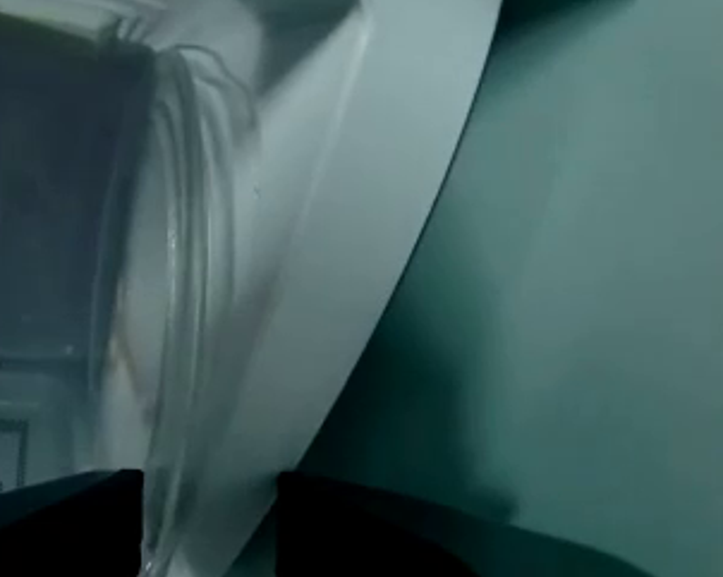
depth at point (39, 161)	170mm
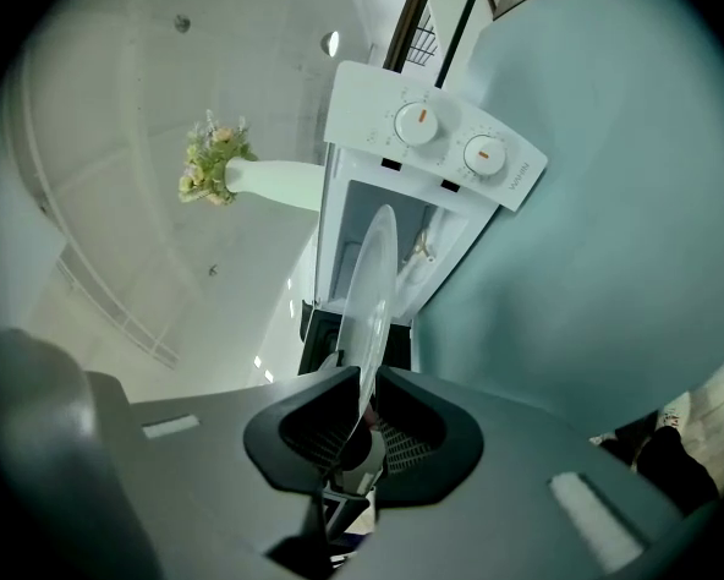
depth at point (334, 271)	351mm
